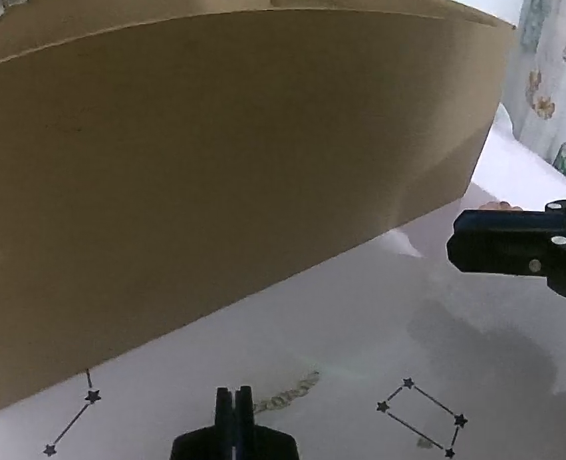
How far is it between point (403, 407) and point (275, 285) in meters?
0.072

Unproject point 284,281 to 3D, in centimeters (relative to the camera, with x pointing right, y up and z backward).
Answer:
(0.1, -2.2, -17.1)

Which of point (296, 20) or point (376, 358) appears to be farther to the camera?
point (376, 358)

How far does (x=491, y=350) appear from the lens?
0.155 meters

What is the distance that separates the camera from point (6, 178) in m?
0.076

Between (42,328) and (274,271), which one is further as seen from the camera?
(274,271)

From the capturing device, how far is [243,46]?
0.309 ft

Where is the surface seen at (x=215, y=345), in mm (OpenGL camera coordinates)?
(-24, -42, -145)

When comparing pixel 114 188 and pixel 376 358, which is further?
pixel 376 358

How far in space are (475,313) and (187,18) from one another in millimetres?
162

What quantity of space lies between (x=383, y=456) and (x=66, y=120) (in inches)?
5.22

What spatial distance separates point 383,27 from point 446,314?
11.9 cm

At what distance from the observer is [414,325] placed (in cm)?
16.1

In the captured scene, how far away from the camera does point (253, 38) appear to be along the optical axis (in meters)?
0.094

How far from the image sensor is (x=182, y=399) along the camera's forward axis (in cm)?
12.6

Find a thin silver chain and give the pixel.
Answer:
(288, 398)

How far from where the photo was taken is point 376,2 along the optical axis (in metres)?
0.238

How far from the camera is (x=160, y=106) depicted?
0.298 ft
